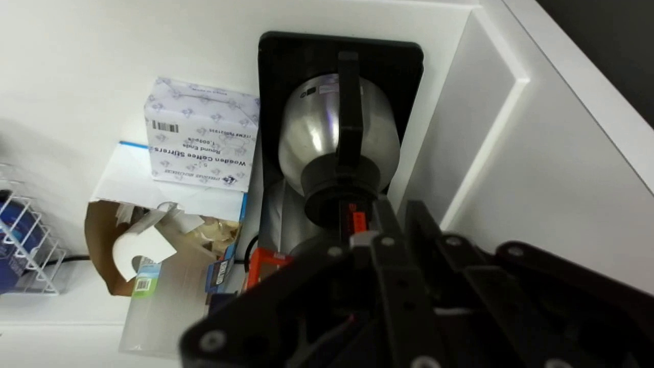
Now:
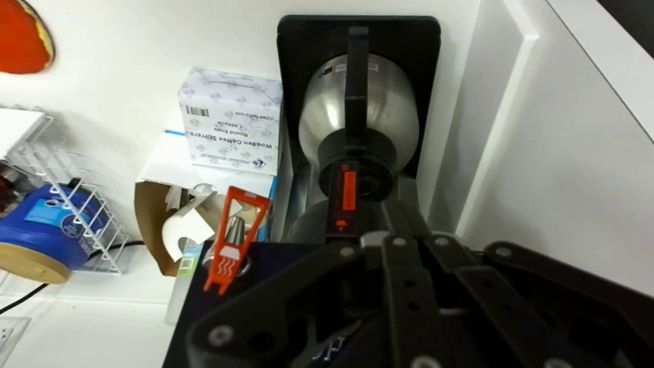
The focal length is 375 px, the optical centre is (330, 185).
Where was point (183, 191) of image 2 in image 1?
[139, 207]
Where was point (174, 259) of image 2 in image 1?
[127, 279]
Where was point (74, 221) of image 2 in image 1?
[5, 240]
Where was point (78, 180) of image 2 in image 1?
[8, 192]
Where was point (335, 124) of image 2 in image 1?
[320, 149]
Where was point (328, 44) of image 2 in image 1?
[310, 63]
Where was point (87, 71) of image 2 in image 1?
[27, 74]
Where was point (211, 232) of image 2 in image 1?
[173, 250]
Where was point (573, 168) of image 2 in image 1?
[567, 212]
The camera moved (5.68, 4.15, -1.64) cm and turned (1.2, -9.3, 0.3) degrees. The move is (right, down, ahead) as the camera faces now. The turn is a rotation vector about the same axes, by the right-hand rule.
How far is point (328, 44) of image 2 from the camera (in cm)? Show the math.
In image 1: (310, 63)
Lens distortion: small
Without the rotation = (310, 63) rotated by (-1.2, 9.3, -0.3) degrees = (370, 71)
Shift in x = 370 - 328 = 42 px
Pixels from centre = 370 - 330 = 40 px
Depth = (focal length * move right - pixels from centre * move ahead) / shift = (375 * 5.68 - 40 * (-1.64)) / 42 = (2130 - (-65.6)) / 42 = 2195.6 / 42 = 52.3 cm
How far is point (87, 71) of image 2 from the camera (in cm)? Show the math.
In image 1: (27, 74)
Lens distortion: small
Without the rotation = (27, 74) rotated by (-1.2, 9.3, -0.3) degrees = (117, 95)
Shift in x = 117 - 87 = 30 px
Pixels from centre = 117 - 330 = -213 px
Depth = (focal length * move right - pixels from centre * move ahead) / shift = (375 * 5.68 - (-213) * (-1.64)) / 30 = (2130 - 349.32) / 30 = 1780.68 / 30 = 59.4 cm
